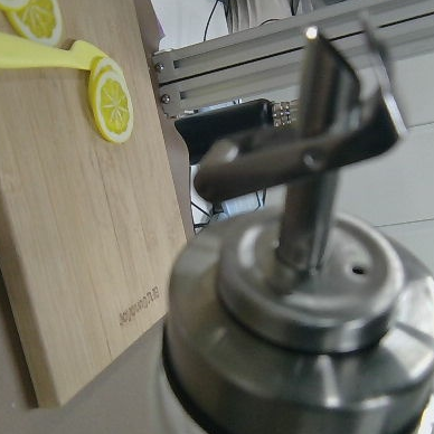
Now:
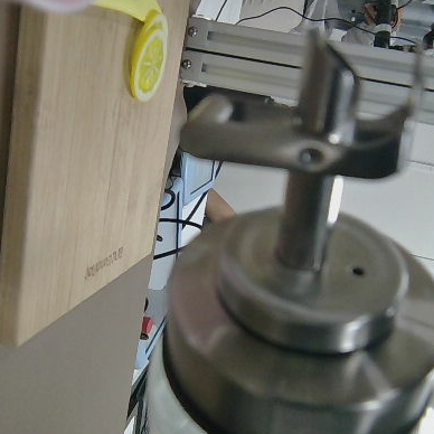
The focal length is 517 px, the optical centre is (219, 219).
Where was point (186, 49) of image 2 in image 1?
[159, 86]
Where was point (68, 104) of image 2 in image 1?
[32, 164]
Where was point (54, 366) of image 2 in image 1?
[125, 421]
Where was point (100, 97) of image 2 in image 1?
[68, 150]
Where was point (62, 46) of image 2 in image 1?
[3, 113]
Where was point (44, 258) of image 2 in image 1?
[61, 314]
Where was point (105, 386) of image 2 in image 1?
hidden
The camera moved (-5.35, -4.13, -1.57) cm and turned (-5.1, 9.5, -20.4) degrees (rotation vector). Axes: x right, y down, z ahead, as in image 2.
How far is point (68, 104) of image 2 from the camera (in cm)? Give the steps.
Match in image 1: (32, 164)
Lens distortion: small
Corrected for the turn = (32, 164) rotated by (5.1, -9.5, 20.4) degrees = (-32, 28)
Shift in x = -32 − 68 = -100 px
Pixels from centre = -32 − 219 = -251 px
Depth = (focal length × move right − pixels from centre × move ahead) / shift = (517 × (-5.35) − (-251) × (-1.57)) / (-100) = (-2765.95 − 394.07) / (-100) = -3160.02 / (-100) = 31.6 cm
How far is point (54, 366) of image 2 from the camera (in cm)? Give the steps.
Match in image 1: (125, 421)
Lens distortion: small
Corrected for the turn = (125, 421) rotated by (5.1, -9.5, 20.4) degrees = (-21, 319)
Shift in x = -21 − 54 = -75 px
Pixels from centre = -21 − 219 = -240 px
Depth = (focal length × move right − pixels from centre × move ahead) / shift = (517 × (-5.35) − (-240) × (-1.57)) / (-75) = (-2765.95 − 376.8) / (-75) = -3142.75 / (-75) = 41.9 cm
